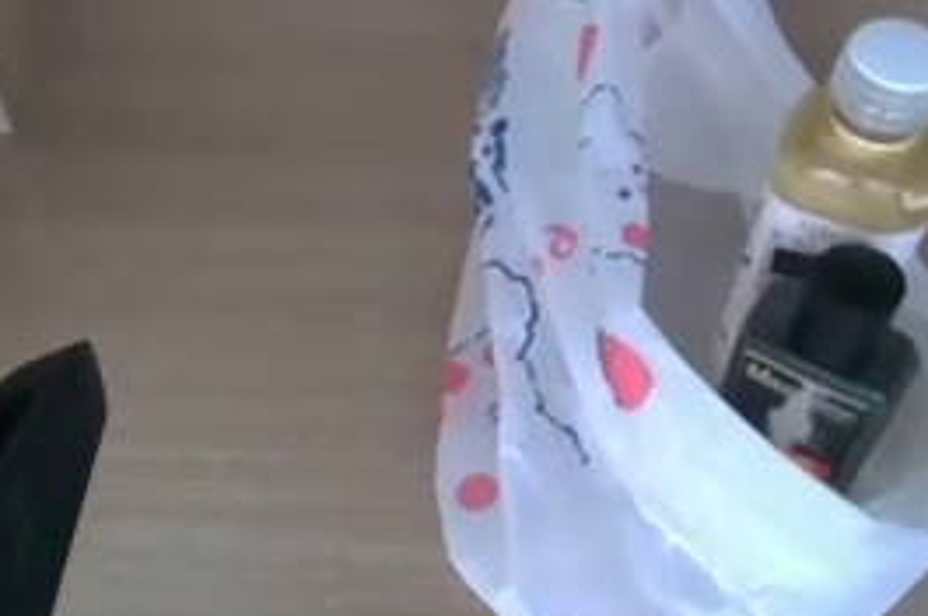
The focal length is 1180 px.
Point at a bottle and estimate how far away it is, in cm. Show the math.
Pixel: (863, 162)
Edges: (772, 177), (924, 228)
Span in the image = sqrt((924 - 772)**2 + (228 - 177)**2) = 160 px
Real span ~ 5.8 cm
Depth = focal length * real span / span in the image = 1180 * 5.8 / 160 = 42.8 cm
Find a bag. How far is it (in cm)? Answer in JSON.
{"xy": [653, 544], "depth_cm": 42.3}
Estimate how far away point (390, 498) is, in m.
0.510
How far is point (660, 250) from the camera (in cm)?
58.1
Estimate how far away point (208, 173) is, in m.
0.620
